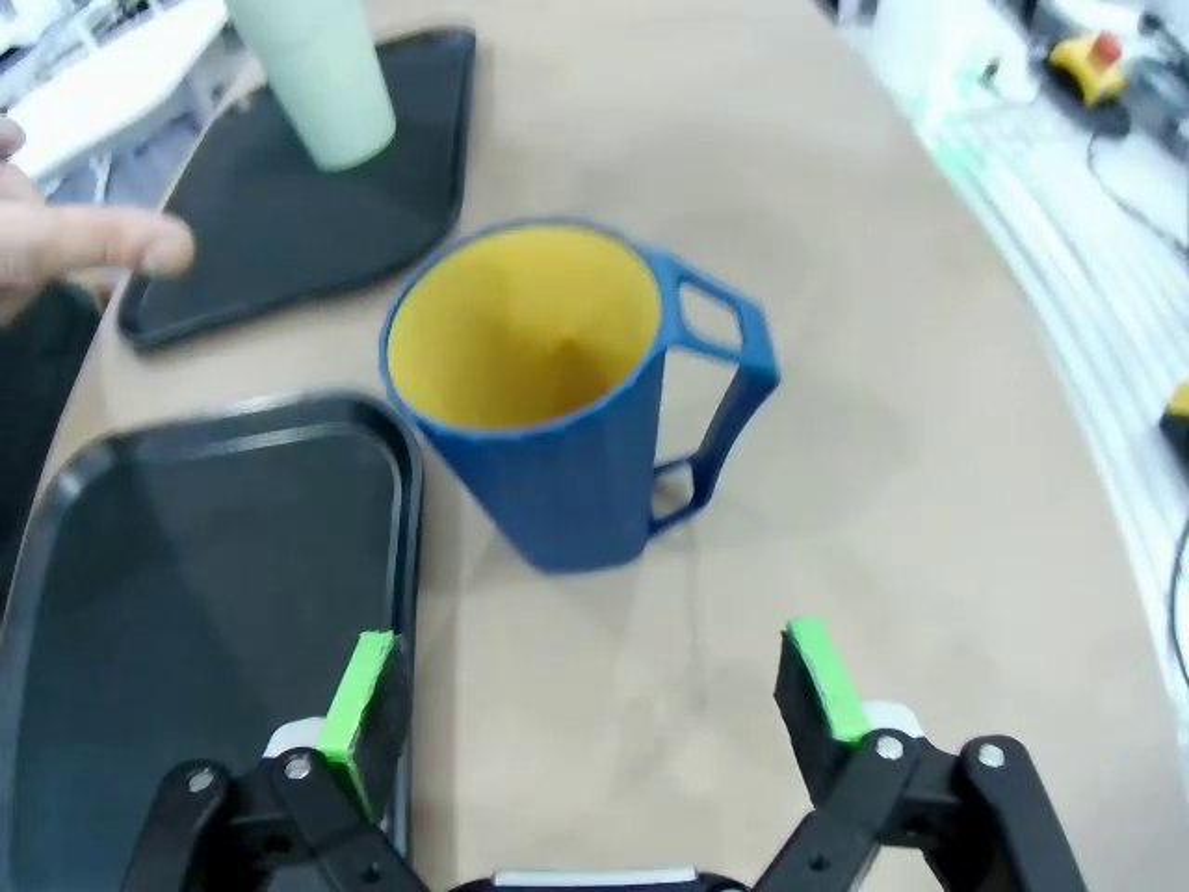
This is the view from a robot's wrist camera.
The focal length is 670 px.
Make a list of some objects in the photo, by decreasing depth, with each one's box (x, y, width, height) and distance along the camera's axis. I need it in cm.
- black tray: [119, 28, 357, 321]; 39.9 cm
- light green cup: [227, 0, 169, 171]; 35.0 cm
- black tray: [0, 394, 424, 498]; 26.9 cm
- blue mug: [381, 219, 399, 353]; 23.5 cm

